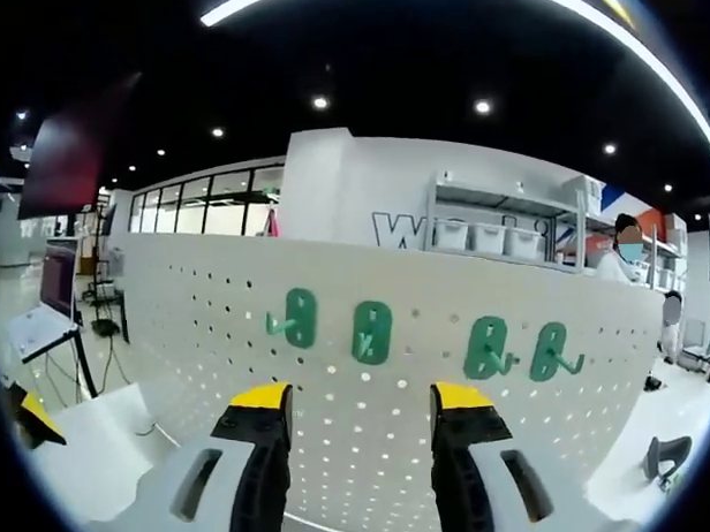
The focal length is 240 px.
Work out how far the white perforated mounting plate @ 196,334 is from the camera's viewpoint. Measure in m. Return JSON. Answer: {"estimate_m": 0.21}
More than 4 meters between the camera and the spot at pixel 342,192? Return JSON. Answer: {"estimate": false}
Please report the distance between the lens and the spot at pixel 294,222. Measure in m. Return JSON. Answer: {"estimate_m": 2.57}
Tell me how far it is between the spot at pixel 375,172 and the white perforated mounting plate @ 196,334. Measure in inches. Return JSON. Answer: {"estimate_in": 105}
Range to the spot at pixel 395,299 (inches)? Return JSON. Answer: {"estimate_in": 6}
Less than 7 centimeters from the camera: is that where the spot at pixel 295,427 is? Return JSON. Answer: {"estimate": false}
